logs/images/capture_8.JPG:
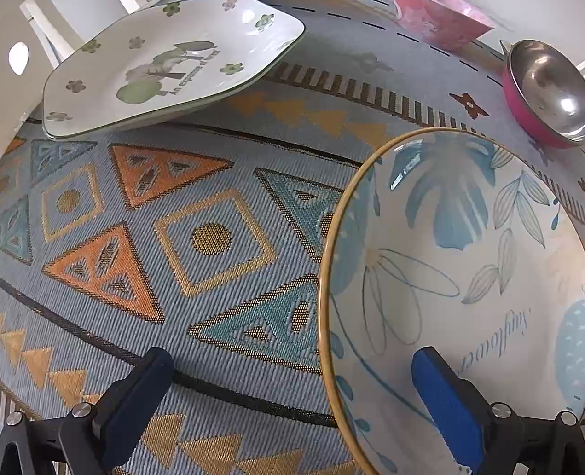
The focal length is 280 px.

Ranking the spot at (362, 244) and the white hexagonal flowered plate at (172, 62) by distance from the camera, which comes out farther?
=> the white hexagonal flowered plate at (172, 62)
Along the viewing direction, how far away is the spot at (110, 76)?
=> 6.4 inches
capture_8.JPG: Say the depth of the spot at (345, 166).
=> 5.9 inches
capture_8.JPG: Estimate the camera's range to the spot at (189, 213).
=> 5.1 inches
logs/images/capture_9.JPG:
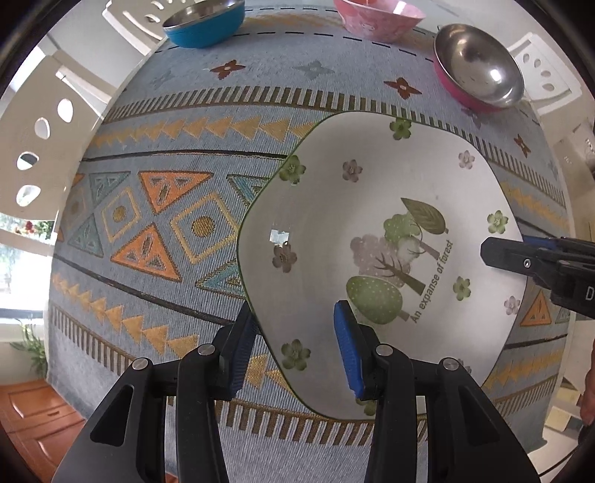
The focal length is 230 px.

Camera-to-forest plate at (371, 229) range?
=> 5.4 inches
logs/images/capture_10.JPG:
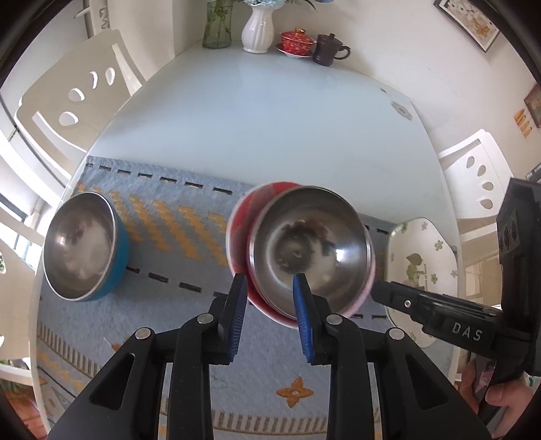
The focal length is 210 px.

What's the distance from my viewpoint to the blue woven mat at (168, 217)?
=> 9.2 inches
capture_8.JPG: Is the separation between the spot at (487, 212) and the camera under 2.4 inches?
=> no
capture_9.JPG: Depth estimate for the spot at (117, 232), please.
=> 6.4 inches
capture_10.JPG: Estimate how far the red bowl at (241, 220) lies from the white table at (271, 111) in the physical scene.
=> 10.6 inches
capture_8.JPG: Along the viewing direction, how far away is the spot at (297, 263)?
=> 4.9 inches
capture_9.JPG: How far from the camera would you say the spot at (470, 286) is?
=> 5.0 inches
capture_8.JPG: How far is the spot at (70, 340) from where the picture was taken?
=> 3.9 inches
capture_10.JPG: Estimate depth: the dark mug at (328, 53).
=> 18.0 inches
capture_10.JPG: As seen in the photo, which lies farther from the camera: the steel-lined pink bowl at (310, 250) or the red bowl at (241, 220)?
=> the steel-lined pink bowl
